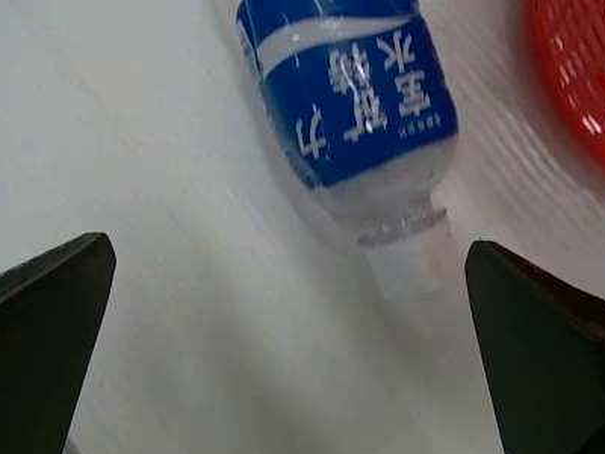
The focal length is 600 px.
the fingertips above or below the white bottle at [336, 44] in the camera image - Below.
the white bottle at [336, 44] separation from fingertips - 7 cm.
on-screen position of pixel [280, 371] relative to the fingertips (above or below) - Below.
